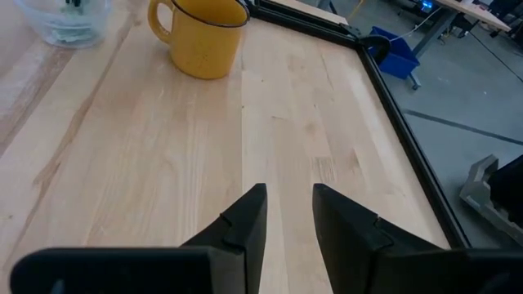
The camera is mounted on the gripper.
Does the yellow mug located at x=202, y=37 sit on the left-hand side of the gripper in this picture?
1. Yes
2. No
1
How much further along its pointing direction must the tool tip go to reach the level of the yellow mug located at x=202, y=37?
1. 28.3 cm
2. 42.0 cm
1
